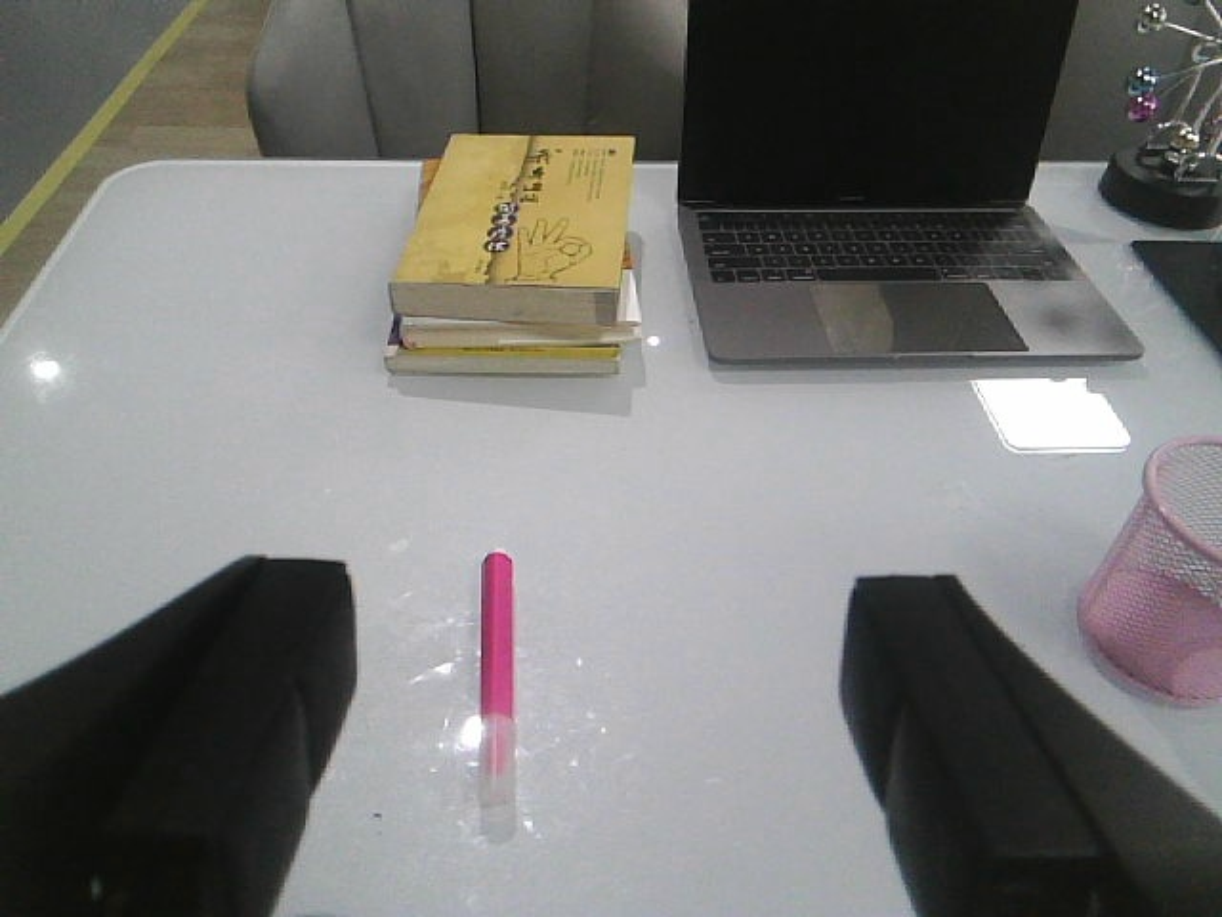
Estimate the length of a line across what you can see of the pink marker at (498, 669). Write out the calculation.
True size ≈ 12.5 cm
Edge pixels: (498, 551), (498, 805)
Size in pixels = 805 - 551 = 254 px
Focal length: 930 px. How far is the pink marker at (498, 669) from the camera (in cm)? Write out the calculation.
Depth = focal length · true size / size in pixels = 930 · 12.5 / 254 = 45.8 cm
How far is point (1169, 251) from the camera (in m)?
0.77
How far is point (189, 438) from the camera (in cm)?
56.4
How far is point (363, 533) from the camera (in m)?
0.51
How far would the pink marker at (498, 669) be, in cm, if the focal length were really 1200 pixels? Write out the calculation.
Depth = focal length · true size / size in pixels = 1200 · 12.5 / 254 = 59.1 cm
